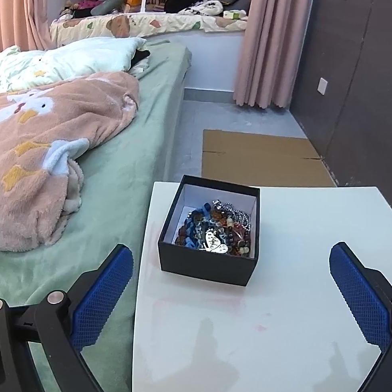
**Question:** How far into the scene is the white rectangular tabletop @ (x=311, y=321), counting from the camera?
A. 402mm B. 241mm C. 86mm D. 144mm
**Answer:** B.

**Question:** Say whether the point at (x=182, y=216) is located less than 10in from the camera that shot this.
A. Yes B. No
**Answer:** B.

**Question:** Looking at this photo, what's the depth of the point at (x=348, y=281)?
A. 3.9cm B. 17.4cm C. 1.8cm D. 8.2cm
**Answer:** D.

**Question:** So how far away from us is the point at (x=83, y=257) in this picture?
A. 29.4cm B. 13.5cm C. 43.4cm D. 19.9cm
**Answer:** A.

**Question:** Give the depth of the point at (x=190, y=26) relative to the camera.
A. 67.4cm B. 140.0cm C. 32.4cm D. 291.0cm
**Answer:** B.

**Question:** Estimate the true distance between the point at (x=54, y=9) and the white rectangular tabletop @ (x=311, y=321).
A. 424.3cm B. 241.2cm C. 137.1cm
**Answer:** B.

